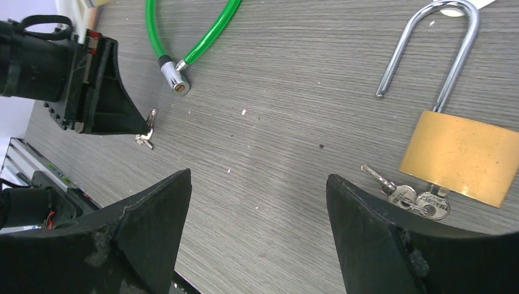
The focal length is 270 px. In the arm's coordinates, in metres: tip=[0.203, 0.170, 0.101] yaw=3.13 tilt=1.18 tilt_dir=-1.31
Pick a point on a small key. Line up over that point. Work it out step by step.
Small key: pixel (401, 193)
Going straight down, the gripper lands at: (314, 186)
Error right in the image ≈ 0.064 m
Error up in the image ≈ -0.007 m
Image right, in the arm's axes = (cos(yaw), sin(yaw)) = (cos(3.13), sin(3.13)) = (-1.000, 0.012)
Image up, in the arm's axes = (-sin(yaw), cos(yaw)) = (-0.012, -1.000)
Move = error right × image right + error up × image up = 0.064 × (-1.000, 0.012) + (-0.007) × (-0.012, -1.000) = (-0.064, 0.008) m
Target = tip + move = (0.203, 0.170) + (-0.064, 0.008) = (0.139, 0.178) m
Distance to move = √((-0.064)² + 0.008²) = 0.064 m
Lined up already (within 0.02 m)? 0.064 ≥ 0.02, so no
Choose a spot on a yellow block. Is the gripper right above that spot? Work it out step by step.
Yellow block: pixel (462, 152)
Going straight down, the gripper lands at: (314, 186)
Error right in the image ≈ 0.102 m
Error up in the image ≈ 0.016 m
Image right, in the arm's axes = (cos(yaw), sin(yaw)) = (cos(3.13), sin(3.13)) = (-1.000, 0.012)
Image up, in the arm's axes = (-sin(yaw), cos(yaw)) = (-0.012, -1.000)
Move = error right × image right + error up × image up = 0.102 × (-1.000, 0.012) + 0.016 × (-0.012, -1.000) = (-0.102, -0.015) m
Target = tip + move = (0.203, 0.170) + (-0.102, -0.015) = (0.101, 0.155) m
Distance to move = √((-0.102)² + (-0.015)²) = 0.103 m
Lined up (within 0.02 m)? 0.103 ≥ 0.02, so no
